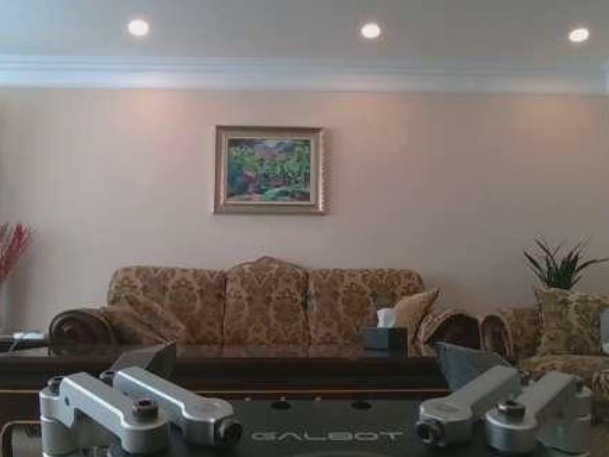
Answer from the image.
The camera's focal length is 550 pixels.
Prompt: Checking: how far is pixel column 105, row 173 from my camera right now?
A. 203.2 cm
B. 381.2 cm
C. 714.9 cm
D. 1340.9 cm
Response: B

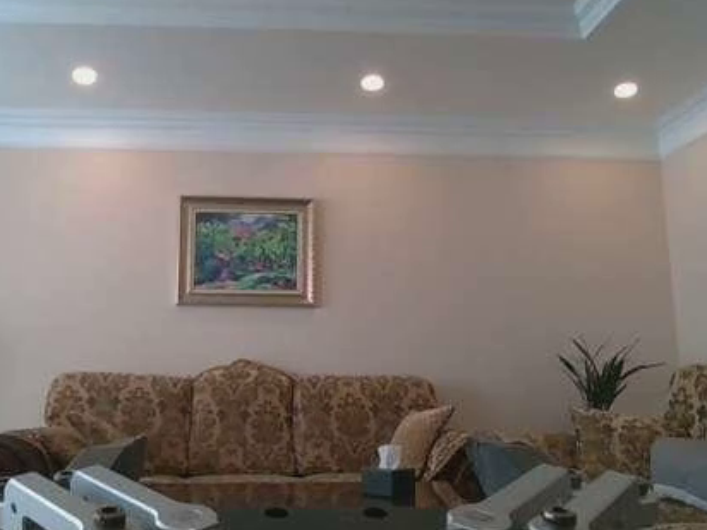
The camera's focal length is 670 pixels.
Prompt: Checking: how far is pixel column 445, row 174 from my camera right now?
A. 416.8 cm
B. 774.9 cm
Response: A

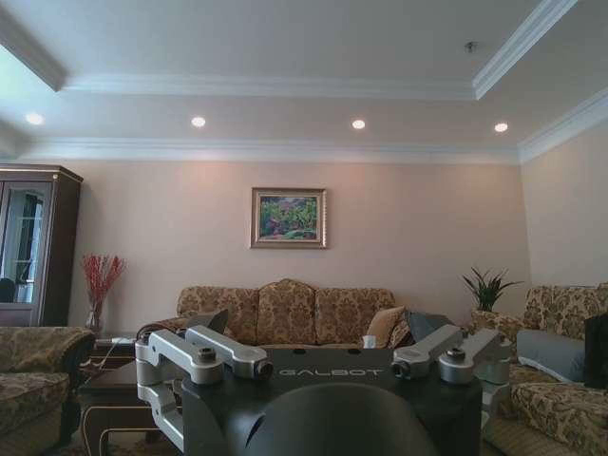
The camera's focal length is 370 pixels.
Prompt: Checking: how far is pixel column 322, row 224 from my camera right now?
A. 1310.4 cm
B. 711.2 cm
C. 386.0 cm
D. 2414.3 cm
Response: C

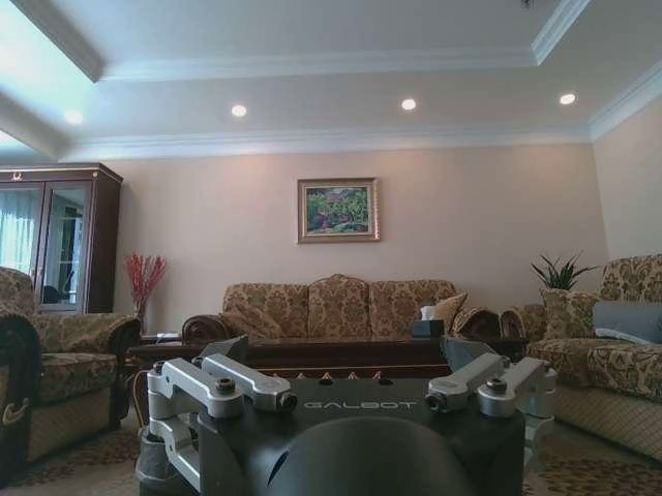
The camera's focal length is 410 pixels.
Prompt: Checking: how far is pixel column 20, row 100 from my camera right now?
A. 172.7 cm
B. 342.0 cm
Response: B

